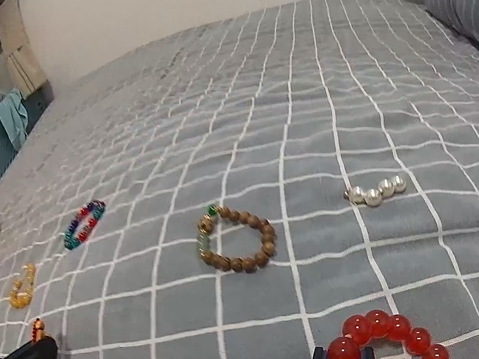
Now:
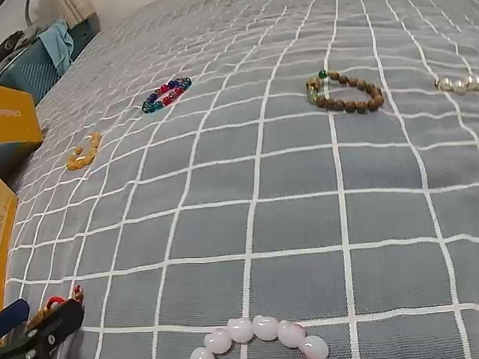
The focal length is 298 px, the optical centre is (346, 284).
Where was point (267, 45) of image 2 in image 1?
[179, 147]
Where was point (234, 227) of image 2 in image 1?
out of view
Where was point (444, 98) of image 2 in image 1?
[352, 220]
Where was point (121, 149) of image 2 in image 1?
[48, 302]
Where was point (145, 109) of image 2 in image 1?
[66, 244]
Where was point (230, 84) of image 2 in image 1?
[134, 219]
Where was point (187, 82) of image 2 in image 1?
[100, 208]
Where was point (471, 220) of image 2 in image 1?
out of view
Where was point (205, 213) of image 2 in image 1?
out of view
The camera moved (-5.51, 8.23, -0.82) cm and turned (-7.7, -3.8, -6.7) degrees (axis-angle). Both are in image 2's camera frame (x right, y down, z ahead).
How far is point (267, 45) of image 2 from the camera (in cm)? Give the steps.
Same point in image 1: (179, 147)
Lens distortion: too large to triangulate
Estimated depth: about 26.9 cm
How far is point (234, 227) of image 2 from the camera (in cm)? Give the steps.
Same point in image 1: out of view, so can't triangulate
Estimated depth: about 15.1 cm
